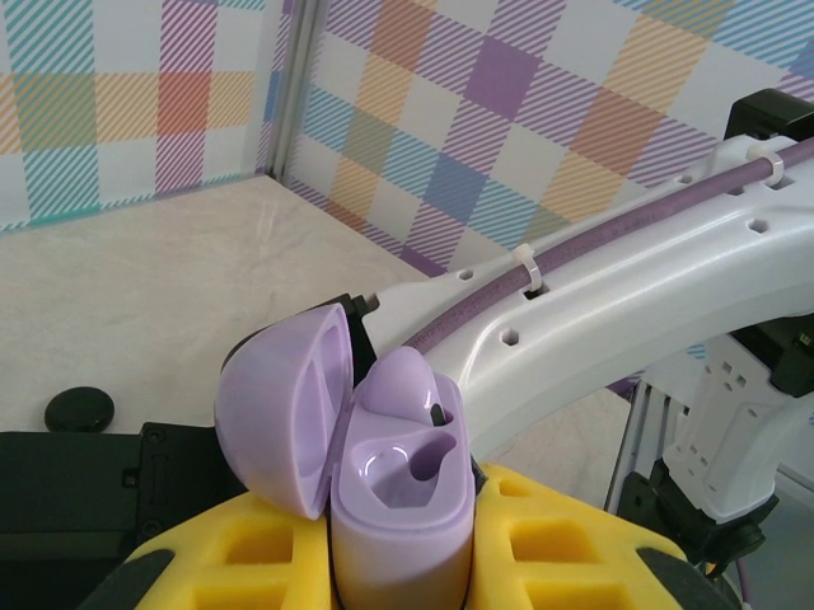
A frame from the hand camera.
> xyz of the seated earbud relative to the camera, in millimeters, axes x right, y down, z forward.
0, 14, 85
